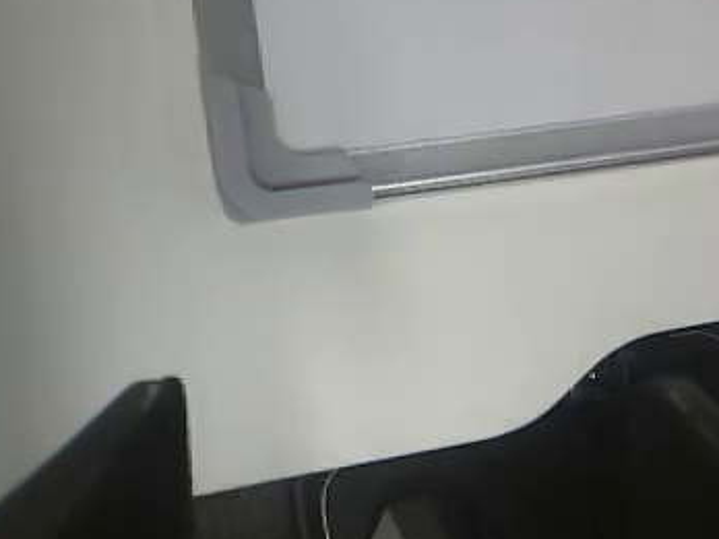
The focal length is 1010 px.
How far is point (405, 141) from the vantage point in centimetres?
32.9

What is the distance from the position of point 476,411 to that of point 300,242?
0.264 feet

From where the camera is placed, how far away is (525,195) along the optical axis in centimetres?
33.8

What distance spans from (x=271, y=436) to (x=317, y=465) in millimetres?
17

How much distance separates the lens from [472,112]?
33.1 cm

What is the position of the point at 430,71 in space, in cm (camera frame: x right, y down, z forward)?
(2.3, -6.5, 33.0)

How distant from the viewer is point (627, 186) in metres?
0.343

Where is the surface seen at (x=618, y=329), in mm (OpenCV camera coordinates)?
(87, 20, 344)

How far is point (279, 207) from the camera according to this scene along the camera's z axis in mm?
323

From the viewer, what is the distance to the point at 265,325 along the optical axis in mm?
330

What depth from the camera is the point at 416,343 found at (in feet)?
1.103

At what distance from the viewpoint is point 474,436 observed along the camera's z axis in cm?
34.0

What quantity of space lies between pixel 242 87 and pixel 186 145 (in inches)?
1.02

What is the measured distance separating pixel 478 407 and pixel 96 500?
25.5 centimetres

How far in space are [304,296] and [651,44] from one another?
0.144 metres

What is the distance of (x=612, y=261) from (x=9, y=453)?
0.203 metres

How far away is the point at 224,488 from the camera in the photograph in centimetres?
33.1

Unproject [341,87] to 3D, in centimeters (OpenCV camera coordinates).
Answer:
(-0.6, -5.9, 32.7)
